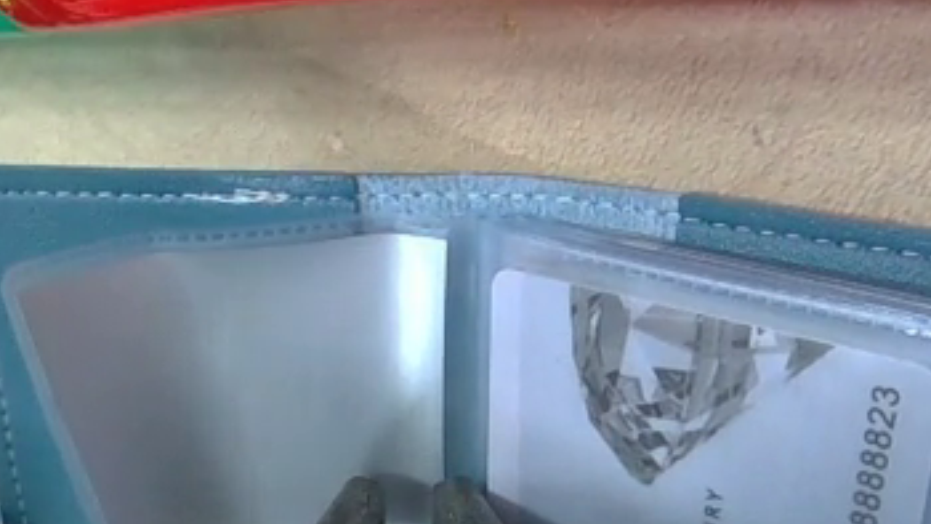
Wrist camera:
- If you rotated this photo by 180 degrees, would the grey-white credit card at <714, 464> be the higher of the two, compared with the wallet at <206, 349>?
- Yes
- Using pixel coordinates with the origin at the top-left corner, does the grey-white credit card at <714, 464> have a smaller x value than the wallet?
- No
- In a top-bottom mirrored copy of this photo, which side shows the wallet, left or right?
- Left
